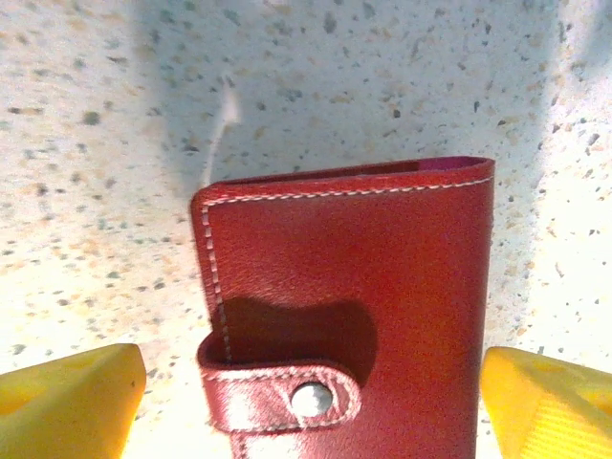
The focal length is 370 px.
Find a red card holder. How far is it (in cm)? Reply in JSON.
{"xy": [373, 277], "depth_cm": 8.8}
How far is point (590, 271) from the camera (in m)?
0.12
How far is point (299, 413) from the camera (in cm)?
9.3
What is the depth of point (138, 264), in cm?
10.3
